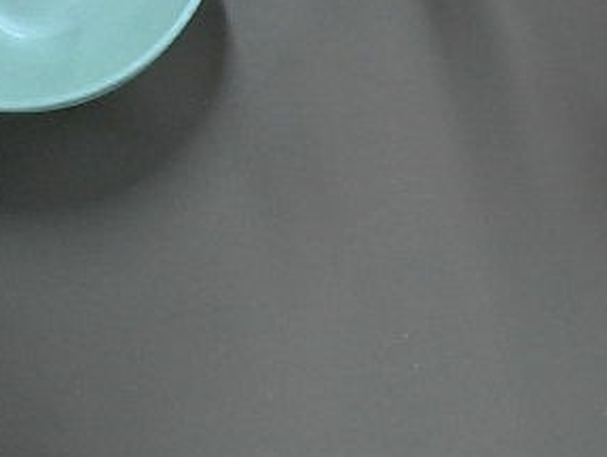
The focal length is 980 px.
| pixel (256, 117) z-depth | 37 centimetres. |
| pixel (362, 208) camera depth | 37 centimetres. |
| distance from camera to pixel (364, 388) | 36 centimetres. |
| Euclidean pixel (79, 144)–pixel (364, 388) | 14 centimetres. |
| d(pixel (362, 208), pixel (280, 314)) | 5 centimetres. |
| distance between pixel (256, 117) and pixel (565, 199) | 12 centimetres. |
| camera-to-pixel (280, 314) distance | 36 centimetres. |
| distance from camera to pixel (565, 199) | 38 centimetres. |
